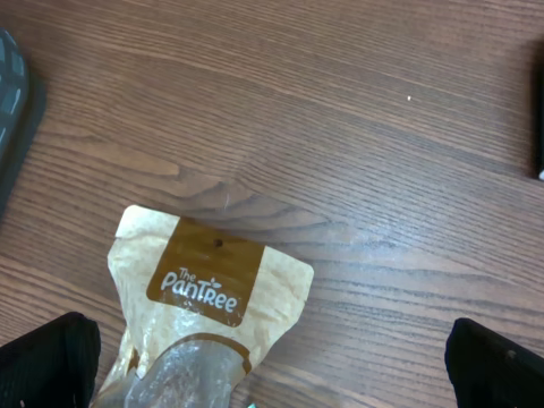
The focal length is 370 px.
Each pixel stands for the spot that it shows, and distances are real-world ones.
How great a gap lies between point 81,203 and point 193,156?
0.338ft

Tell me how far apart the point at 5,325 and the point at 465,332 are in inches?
13.66

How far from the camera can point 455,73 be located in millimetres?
310

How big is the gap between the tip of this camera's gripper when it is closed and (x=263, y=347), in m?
0.180

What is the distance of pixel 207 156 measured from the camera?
0.310 metres

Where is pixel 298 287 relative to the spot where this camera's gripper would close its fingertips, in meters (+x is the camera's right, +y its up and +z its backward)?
(0.022, -0.029, -0.183)

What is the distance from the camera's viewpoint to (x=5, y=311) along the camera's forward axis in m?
0.300

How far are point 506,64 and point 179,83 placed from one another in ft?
0.912

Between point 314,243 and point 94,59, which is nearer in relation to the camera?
point 314,243

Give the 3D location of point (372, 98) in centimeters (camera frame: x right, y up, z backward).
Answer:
(8.4, 8.9, -31.0)

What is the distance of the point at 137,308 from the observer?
0.248 m

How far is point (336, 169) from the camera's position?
30.4cm

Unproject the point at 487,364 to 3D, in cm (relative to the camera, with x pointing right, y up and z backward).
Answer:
(4.6, -3.4, -7.9)

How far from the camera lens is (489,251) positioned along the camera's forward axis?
11.44 inches

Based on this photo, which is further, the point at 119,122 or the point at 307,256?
the point at 119,122

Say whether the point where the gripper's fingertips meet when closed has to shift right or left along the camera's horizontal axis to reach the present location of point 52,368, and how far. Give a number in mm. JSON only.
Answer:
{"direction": "left", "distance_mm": 46}

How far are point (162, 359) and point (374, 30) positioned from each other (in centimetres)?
31.0

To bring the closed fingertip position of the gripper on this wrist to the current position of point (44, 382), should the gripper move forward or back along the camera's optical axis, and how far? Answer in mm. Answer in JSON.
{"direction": "back", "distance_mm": 18}

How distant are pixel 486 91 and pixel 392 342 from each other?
8.69 inches

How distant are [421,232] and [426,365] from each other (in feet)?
0.335

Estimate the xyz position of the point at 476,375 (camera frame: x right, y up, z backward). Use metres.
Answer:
(0.046, -0.039, -0.083)

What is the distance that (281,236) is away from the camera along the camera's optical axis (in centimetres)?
29.9

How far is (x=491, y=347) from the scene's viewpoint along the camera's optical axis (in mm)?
78

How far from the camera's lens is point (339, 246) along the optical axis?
29.6cm

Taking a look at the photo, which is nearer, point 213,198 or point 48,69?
point 213,198
